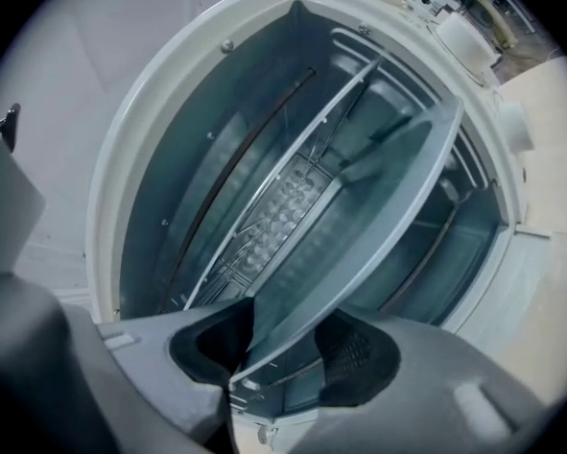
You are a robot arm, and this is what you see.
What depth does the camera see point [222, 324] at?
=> ~56 millimetres
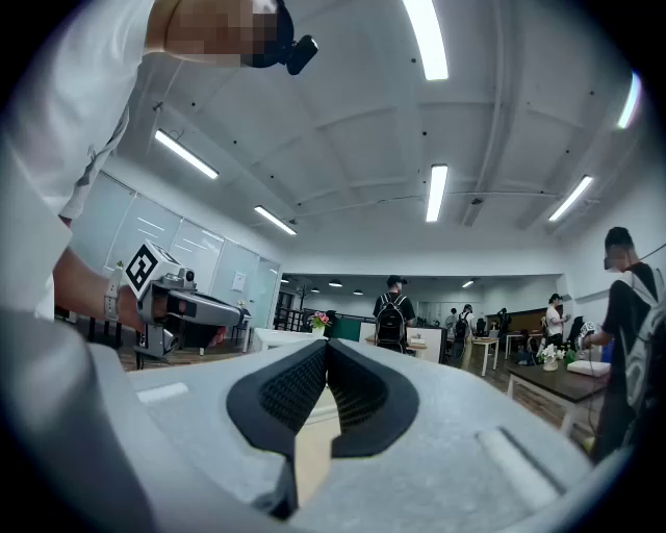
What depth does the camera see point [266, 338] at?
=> ~609 millimetres
